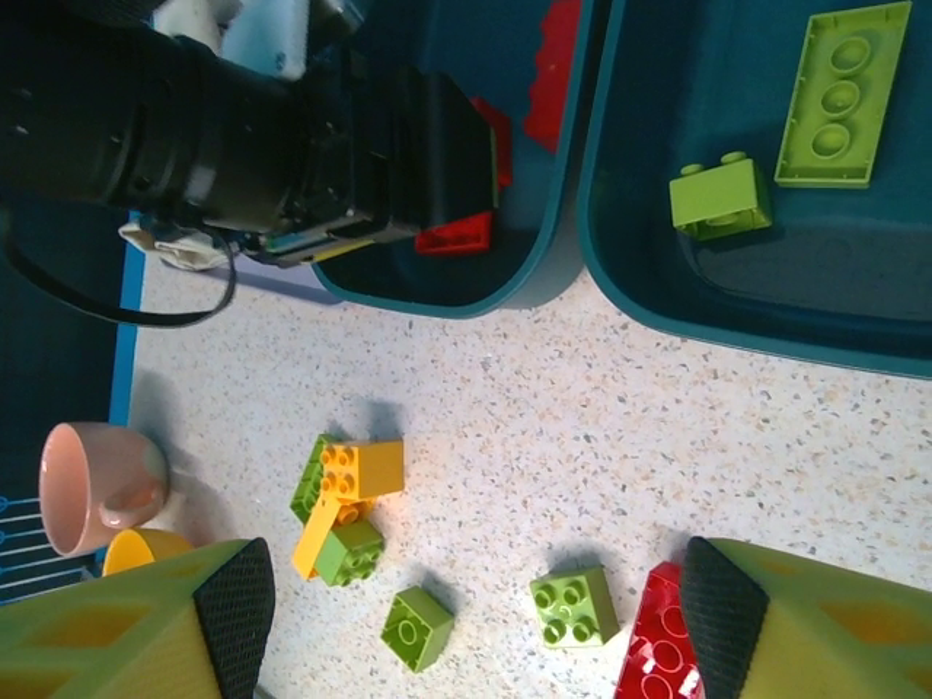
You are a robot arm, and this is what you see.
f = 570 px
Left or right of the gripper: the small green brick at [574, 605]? right
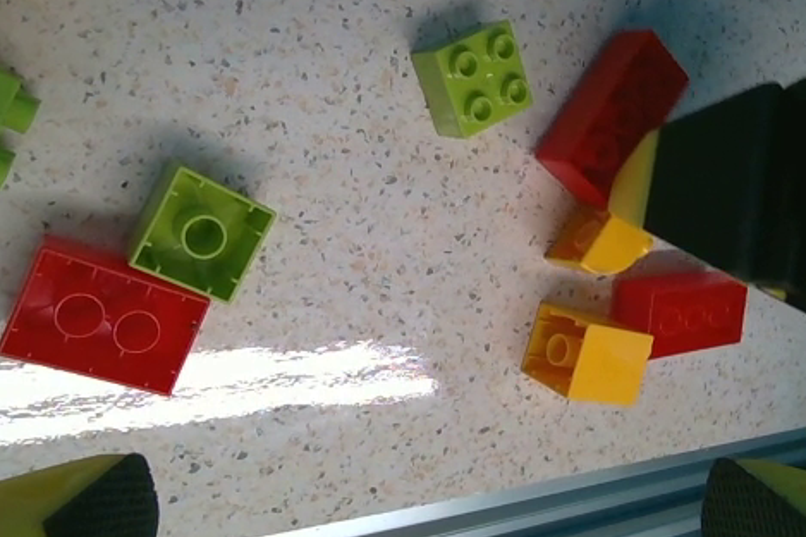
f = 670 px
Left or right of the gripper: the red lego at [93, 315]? left
